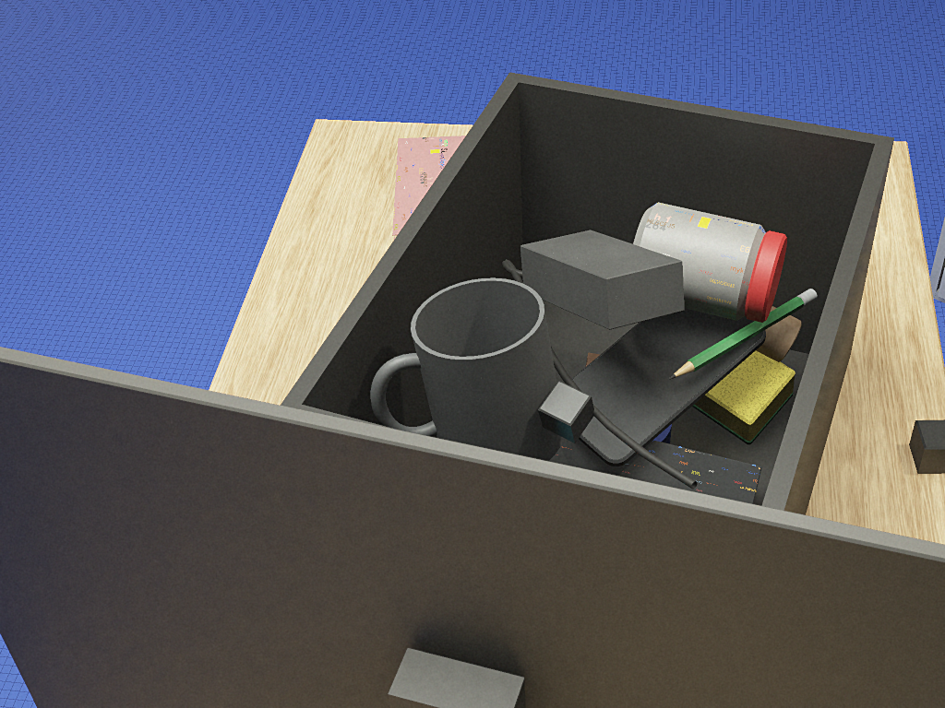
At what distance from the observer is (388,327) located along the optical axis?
35.91 inches

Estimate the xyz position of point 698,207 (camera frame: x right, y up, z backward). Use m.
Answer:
(0.180, 0.117, -1.070)

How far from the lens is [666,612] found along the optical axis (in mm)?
528

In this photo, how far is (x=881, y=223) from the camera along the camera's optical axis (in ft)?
4.115

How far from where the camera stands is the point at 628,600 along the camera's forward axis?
20.91 inches

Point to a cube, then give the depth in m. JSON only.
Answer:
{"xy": [567, 411], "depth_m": 0.847}

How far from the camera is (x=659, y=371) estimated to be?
98.5cm

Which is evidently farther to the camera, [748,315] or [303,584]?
[748,315]

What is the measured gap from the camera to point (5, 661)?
6.496 ft

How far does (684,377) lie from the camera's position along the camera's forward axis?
979mm

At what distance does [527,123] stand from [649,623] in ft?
2.023

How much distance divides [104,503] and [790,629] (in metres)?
0.306

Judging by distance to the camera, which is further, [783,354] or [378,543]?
[783,354]

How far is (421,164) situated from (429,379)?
522 millimetres

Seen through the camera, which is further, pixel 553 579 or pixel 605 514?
pixel 553 579

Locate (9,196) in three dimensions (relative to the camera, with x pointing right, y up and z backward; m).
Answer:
(-0.980, 0.333, -2.834)

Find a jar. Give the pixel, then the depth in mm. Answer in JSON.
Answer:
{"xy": [717, 259], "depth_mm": 947}

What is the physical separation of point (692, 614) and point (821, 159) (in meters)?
0.562

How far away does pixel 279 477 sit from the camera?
1.804 feet
